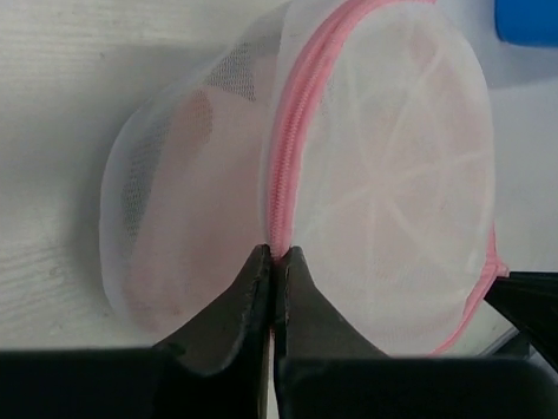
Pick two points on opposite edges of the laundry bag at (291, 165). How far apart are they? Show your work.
Real size ≈ 19.1 cm
Opposite edges: (102, 182), (492, 147)
Size in the image = √((492 − 102)² + (182 − 147)²) = 392 px
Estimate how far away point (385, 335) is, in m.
0.191
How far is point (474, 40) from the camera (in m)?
0.433
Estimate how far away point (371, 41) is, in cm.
16.9
